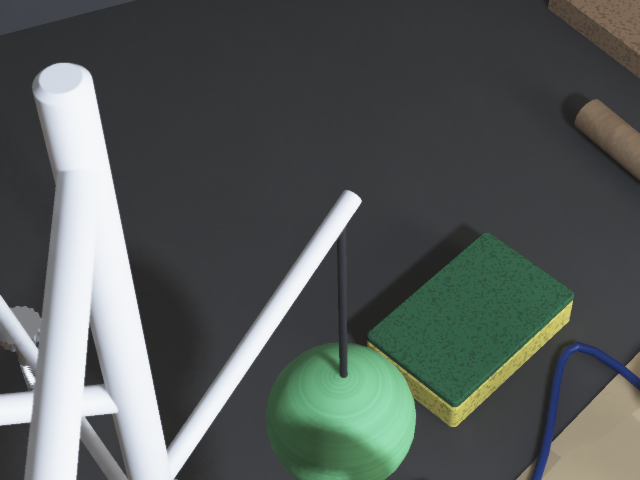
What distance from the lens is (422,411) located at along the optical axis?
2.966 feet

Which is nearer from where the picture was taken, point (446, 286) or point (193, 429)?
point (193, 429)

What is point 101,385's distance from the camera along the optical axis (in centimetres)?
46.1

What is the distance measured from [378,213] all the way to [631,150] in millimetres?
175

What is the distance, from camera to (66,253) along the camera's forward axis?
35.4cm

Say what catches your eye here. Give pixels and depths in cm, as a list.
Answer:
- ball (340, 415): 62.9 cm

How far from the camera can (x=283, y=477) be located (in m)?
0.878

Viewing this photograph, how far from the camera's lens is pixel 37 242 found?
0.993 m

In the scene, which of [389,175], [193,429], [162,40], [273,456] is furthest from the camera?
[162,40]

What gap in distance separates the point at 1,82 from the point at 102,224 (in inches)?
28.61

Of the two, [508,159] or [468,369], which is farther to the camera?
[508,159]

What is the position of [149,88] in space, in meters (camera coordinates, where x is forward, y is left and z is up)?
(1.080, 0.124, 0.110)

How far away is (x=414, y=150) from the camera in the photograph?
3.402ft

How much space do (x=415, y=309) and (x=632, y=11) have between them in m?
0.320

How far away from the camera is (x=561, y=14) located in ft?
3.649

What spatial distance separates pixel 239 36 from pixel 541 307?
0.339 metres

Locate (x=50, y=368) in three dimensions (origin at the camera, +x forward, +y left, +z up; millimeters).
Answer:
(332, 60, -29)

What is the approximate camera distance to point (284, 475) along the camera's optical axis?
34.58 inches
